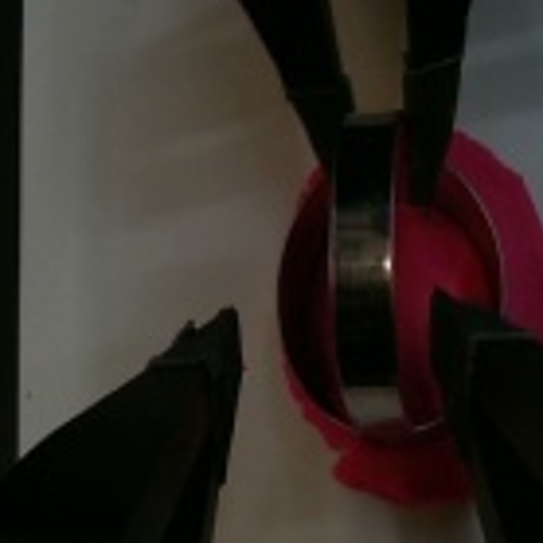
distance camera to the surface at (181, 103) = 8.6 inches
depth of the surface at (482, 427) = 4.7 inches
distance camera to the surface at (80, 232) = 8.7 inches
the surface at (462, 365) depth estimate = 4.8 inches
depth to the surface at (5, 48) = 9.6 inches
Distance (the surface at (181, 103), the surface at (482, 427)) = 5.5 inches
depth at the surface at (119, 279) = 8.4 inches
the surface at (248, 431) distance from lens = 7.6 inches
